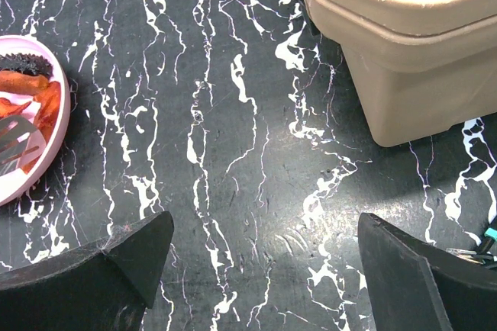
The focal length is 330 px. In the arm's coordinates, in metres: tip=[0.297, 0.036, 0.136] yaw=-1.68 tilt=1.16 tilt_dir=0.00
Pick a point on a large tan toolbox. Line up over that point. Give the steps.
Large tan toolbox: pixel (457, 56)
Where the gripper would land: (305, 244)
Offset right in the image ≈ 0.080 m
Offset up in the image ≈ 0.049 m
Image right, in the arm's axes = (cos(yaw), sin(yaw)) = (cos(-1.68), sin(-1.68)) = (-0.109, -0.994)
Image up, in the arm's axes = (-sin(yaw), cos(yaw)) = (0.994, -0.109)
Move = offset right × image right + offset up × image up = 0.080 × (-0.109, -0.994) + 0.049 × (0.994, -0.109) = (0.040, -0.085) m
Goal = tip + move = (0.297, 0.036) + (0.040, -0.085) = (0.337, -0.049) m
Distance to move = √(0.040² + (-0.085)²) = 0.094 m
Already lined up (within 0.02 m)? 0.094 ≥ 0.02, so no
